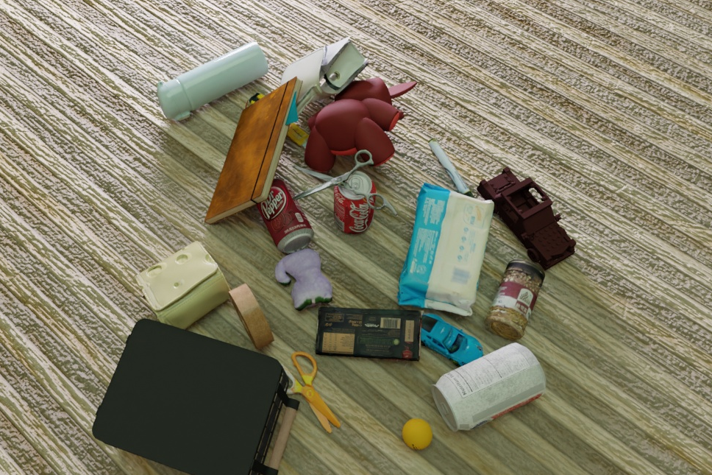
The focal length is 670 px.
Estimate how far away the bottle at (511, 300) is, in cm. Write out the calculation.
Endpoints: (529, 261), (501, 336)
Physical size ≈ 11.7 cm
Size in the image = √((529 − 501)² + (336 − 261)²) = 80 px
Distance = focal length × physical size / size in the image = 670 × 11.7 / 80 = 98.0 cm
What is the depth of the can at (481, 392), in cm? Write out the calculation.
Endpoints: (438, 411), (539, 363)
Physical size ≈ 15.1 cm
Size in the image = √((539 − 438)² + (411 − 363)²) = 112 px
Distance = focal length × physical size / size in the image = 670 × 15.1 / 112 = 90.3 cm
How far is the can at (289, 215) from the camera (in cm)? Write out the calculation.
Endpoints: (273, 179), (309, 243)
Physical size ≈ 11.8 cm
Size in the image = √((309 − 273)² + (243 − 179)²) = 73 px
Distance = focal length × physical size / size in the image = 670 × 11.8 / 73 = 108.3 cm
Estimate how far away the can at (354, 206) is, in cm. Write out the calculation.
Endpoints: (355, 172), (354, 234)
Physical size ≈ 9.6 cm
Size in the image = √((355 − 354)² + (234 − 172)²) = 62 px
Distance = focal length × physical size / size in the image = 670 × 9.6 / 62 = 103.7 cm
